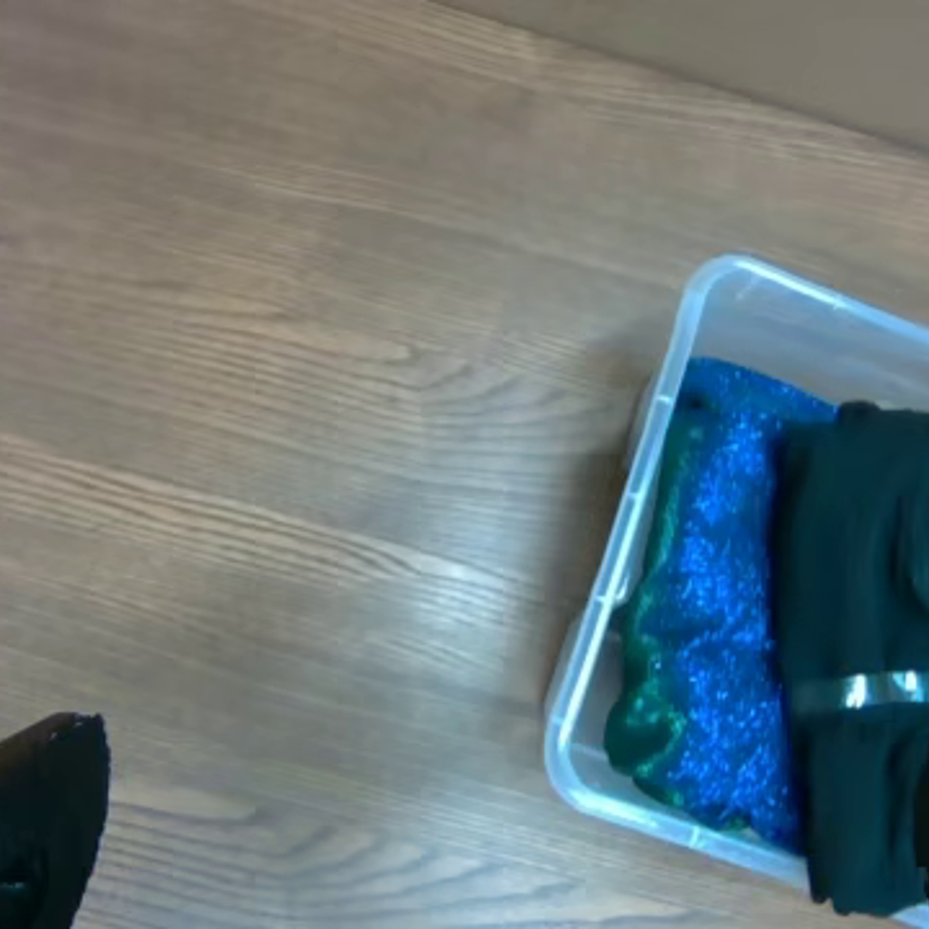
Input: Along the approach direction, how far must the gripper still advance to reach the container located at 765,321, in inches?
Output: Around 14.6 in
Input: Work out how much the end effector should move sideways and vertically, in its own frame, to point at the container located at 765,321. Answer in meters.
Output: 0.138 m to the right, then 0.056 m down
